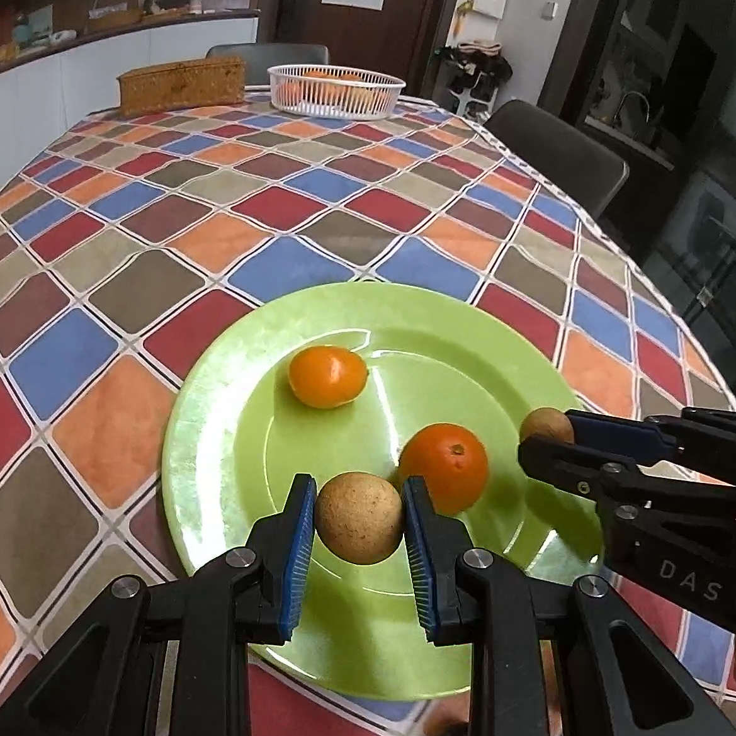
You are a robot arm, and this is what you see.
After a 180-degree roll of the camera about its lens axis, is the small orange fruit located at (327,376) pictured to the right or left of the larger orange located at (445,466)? right
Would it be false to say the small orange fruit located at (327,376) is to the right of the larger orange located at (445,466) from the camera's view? yes
